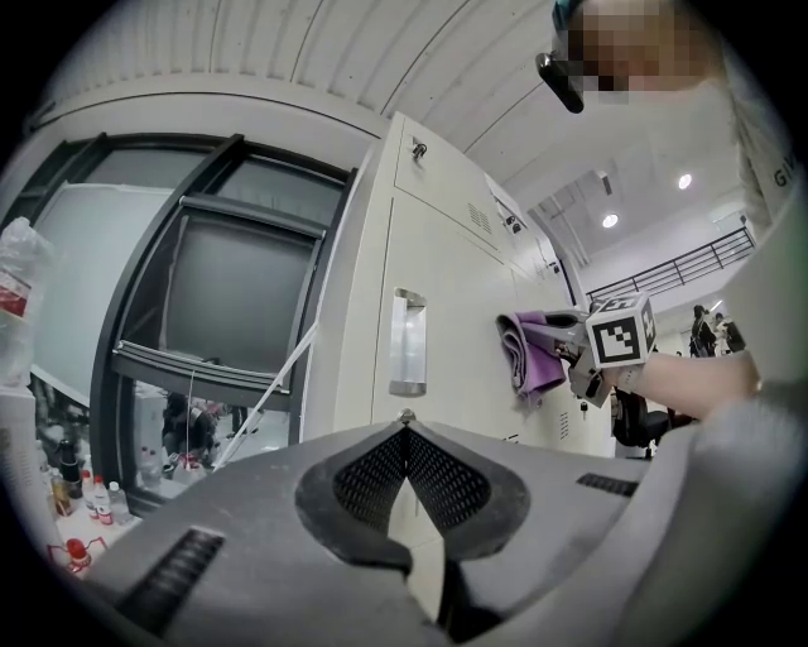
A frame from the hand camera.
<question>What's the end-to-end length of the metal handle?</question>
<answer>11.1 cm</answer>
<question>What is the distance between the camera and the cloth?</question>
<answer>27.2 cm</answer>
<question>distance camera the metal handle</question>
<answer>19.1 cm</answer>
